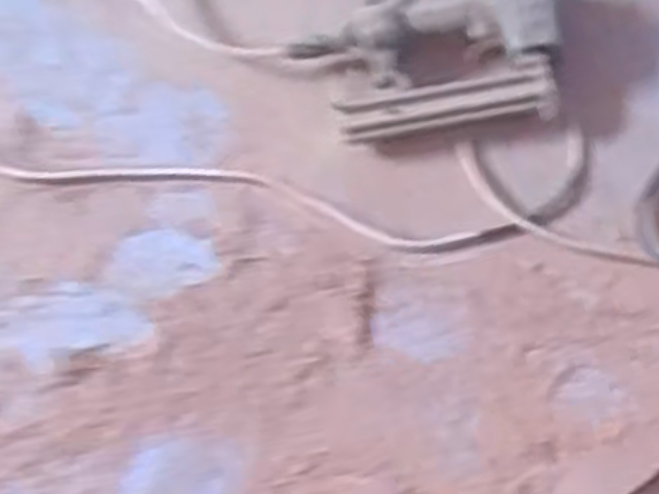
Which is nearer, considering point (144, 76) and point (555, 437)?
point (555, 437)

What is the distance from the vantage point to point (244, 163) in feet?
3.758

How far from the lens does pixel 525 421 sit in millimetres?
993

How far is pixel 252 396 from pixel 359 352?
105 mm

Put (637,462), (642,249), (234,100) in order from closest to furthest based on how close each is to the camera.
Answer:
(637,462), (642,249), (234,100)

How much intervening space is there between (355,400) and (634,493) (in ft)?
0.866

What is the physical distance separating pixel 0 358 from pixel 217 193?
254 millimetres

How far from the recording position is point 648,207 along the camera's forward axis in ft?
3.436

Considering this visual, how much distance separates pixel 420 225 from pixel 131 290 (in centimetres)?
28.2

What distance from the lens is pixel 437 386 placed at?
1.022 m

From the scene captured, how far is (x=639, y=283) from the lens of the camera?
102.9 centimetres

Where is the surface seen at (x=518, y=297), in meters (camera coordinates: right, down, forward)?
(0.178, 0.048, 1.046)

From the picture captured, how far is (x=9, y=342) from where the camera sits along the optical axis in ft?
3.564

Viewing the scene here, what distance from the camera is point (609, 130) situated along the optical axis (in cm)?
111.2

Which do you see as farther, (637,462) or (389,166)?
(389,166)

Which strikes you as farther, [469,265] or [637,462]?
[469,265]

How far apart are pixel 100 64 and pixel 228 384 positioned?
391 mm

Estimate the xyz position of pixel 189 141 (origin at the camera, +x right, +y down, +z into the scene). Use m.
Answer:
(-0.138, -0.105, 1.160)

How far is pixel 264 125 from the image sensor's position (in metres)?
1.150

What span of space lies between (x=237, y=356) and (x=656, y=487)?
399 mm

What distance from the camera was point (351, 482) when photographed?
3.236ft

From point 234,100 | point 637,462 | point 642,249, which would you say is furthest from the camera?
point 234,100

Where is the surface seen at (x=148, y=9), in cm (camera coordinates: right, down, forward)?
(-18.7, -25.0, 123.5)
